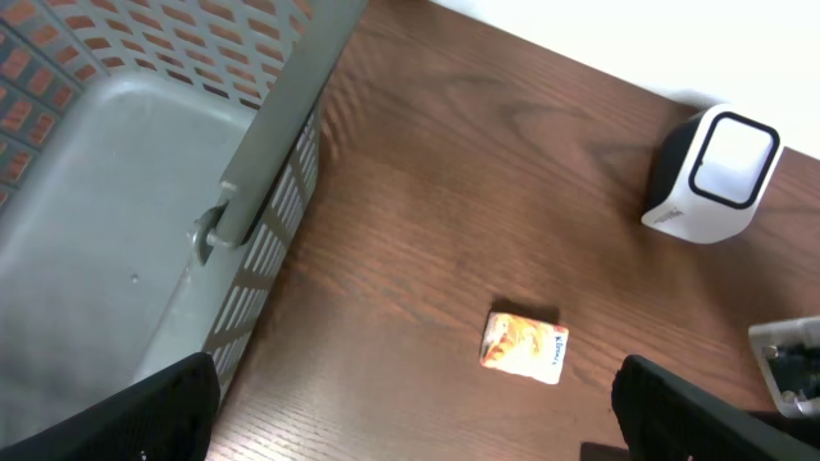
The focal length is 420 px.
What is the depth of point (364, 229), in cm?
43.0
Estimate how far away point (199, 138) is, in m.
0.406
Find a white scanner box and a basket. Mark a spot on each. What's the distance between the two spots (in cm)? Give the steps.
White scanner box: pixel (721, 151), depth ~ 40.2 cm
Basket: pixel (160, 90), depth ~ 40.8 cm
Difference in the image plane ~ 55.5 cm
Depth difference = 40.8 - 40.2 = 0.6 cm
Straight-line distance = sqrt(difference in the image plane**2 + depth difference**2) = sqrt(55.5**2 + 0.6**2) = 55.5 cm
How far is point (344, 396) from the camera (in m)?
0.396
